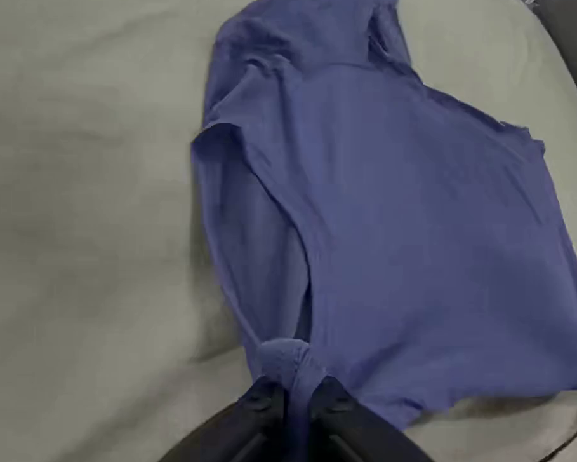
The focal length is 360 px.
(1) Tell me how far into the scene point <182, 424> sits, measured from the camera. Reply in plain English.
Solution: Its depth is about 181mm.
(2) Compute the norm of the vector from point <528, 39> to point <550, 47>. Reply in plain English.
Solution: Close to 310mm.
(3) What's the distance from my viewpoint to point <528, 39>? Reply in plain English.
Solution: 817mm, roughly.
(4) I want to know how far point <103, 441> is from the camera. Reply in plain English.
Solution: 160mm from the camera.
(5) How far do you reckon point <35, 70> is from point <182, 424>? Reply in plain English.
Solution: It comes to 255mm.
